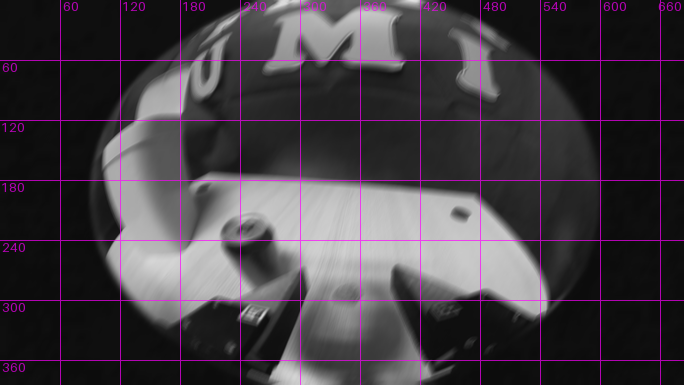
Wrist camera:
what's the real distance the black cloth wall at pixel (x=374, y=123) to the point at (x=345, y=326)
0.454 m
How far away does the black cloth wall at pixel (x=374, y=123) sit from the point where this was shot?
0.381 m
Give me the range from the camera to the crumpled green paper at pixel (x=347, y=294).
0.186 m
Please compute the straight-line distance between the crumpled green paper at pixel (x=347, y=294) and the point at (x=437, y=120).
0.461 m
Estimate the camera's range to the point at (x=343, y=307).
0.174 m
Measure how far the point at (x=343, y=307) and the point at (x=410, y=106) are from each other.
0.469 m
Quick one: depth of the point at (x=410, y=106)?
0.336 m
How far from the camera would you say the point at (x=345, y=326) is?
0.147 m
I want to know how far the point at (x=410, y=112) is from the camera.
0.346 m
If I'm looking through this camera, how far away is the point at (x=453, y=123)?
0.339 m
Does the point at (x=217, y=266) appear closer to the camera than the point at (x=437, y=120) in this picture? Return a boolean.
true
